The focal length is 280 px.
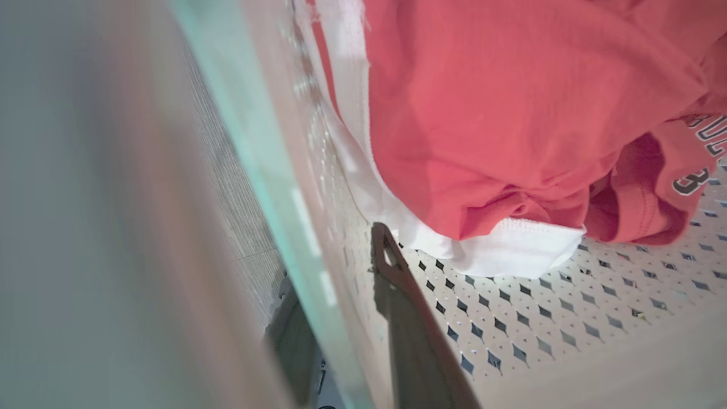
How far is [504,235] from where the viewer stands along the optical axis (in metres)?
0.179

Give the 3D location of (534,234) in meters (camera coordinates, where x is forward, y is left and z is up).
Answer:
(0.177, -0.111, -0.025)

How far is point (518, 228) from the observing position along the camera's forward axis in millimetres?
176

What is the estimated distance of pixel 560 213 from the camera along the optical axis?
0.597ft

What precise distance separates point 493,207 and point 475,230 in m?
0.018

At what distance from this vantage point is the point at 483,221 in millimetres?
166

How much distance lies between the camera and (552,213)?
0.597ft

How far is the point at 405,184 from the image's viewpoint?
148mm

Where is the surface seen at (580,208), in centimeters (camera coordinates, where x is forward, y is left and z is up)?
(17.9, -14.4, -0.8)

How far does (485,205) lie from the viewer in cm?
16.7

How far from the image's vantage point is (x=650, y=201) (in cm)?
17.1

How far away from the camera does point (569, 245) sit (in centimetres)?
18.3

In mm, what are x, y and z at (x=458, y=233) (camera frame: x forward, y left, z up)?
(171, -59, -23)
